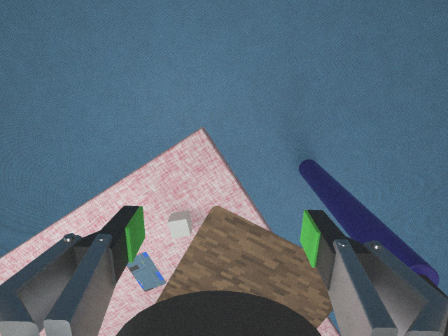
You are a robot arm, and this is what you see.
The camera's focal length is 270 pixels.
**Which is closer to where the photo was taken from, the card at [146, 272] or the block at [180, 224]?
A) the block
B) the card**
A

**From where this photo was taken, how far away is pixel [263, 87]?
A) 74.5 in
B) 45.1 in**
B

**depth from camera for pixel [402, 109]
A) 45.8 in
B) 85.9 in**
A

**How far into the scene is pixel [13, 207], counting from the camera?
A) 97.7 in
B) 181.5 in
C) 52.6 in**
C

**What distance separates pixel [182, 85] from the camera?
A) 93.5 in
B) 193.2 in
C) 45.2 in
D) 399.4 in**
C

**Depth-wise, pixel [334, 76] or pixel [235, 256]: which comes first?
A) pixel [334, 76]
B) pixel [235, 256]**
B

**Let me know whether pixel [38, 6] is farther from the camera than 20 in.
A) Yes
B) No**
A

